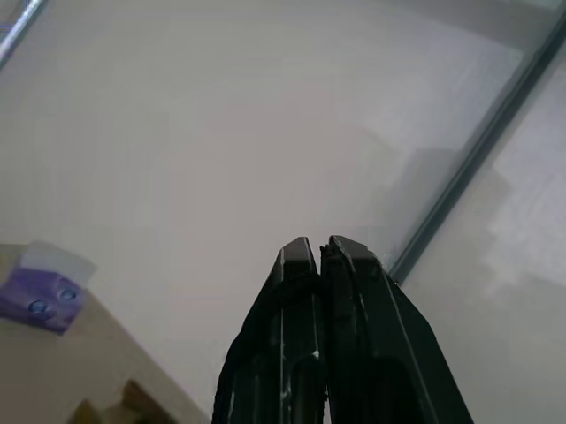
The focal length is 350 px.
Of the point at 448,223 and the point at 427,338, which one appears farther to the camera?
the point at 448,223

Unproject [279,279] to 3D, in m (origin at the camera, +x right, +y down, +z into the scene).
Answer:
(0.000, 0.015, 0.075)

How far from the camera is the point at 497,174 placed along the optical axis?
0.695m

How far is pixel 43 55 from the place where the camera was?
33.74 inches

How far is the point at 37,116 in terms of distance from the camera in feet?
2.796

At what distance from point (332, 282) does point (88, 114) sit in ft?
3.062

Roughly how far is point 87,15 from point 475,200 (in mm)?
990

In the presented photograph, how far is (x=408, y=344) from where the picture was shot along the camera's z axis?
0.197 ft

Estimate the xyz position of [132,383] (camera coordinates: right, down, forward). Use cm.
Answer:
(-16.4, 19.3, 38.6)

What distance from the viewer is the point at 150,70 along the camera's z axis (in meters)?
0.823

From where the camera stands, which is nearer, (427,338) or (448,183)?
(427,338)

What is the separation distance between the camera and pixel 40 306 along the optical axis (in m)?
0.487

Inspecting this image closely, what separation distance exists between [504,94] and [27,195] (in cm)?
110.5

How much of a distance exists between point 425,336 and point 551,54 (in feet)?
2.905

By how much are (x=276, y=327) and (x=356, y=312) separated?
1.6 cm

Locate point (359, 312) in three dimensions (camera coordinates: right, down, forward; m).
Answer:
(0.015, 0.019, 0.065)

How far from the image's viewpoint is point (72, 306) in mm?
514

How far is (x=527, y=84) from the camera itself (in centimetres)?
69.8

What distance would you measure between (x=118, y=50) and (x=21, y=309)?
2.093ft

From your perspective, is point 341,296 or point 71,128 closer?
point 341,296

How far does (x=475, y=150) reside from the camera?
71.8cm
